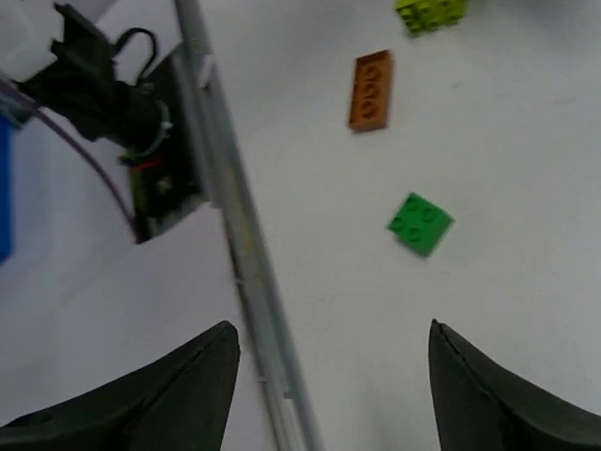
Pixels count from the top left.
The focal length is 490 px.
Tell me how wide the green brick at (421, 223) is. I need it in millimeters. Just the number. 35
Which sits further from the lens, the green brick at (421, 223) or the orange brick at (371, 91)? orange brick
